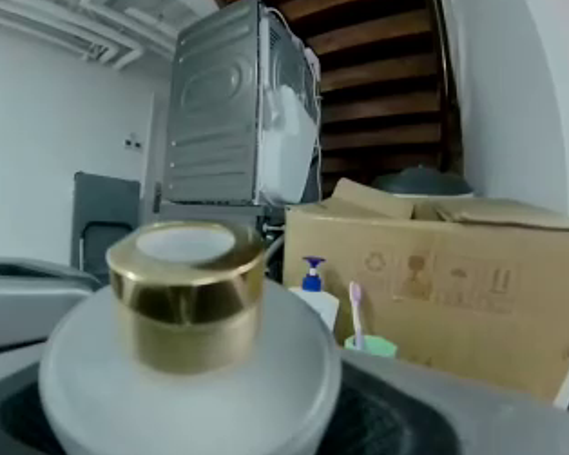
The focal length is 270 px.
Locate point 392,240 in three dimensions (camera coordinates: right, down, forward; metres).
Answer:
(0.167, 0.021, 0.435)

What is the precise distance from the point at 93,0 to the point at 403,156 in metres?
3.100

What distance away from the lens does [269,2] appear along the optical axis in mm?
954

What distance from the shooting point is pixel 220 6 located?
155.2cm

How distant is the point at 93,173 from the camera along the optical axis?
2.098 metres

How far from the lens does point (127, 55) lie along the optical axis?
2.052 metres

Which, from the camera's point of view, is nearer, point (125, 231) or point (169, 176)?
point (169, 176)

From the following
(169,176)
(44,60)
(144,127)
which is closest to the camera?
(169,176)

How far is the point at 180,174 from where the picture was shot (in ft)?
3.549

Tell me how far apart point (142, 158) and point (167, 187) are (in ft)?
6.193

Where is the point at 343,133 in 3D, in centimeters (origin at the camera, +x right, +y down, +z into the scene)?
(60.0, -90.0, 264.2)

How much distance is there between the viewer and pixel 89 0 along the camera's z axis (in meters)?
1.281

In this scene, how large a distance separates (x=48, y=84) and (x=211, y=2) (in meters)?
1.613

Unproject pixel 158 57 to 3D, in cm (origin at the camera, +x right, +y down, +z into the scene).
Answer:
(-134.8, -197.6, 252.7)

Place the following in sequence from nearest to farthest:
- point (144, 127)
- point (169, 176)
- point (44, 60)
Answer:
point (169, 176), point (44, 60), point (144, 127)

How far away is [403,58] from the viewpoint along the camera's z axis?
1811mm

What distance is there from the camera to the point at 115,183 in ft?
7.111

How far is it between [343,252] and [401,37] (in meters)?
1.838

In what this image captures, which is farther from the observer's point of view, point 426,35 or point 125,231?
point 125,231

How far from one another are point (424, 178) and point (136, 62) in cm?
298.1

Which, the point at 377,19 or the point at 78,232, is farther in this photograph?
the point at 78,232

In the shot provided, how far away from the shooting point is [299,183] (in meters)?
1.117

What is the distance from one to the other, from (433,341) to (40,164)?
2643 millimetres
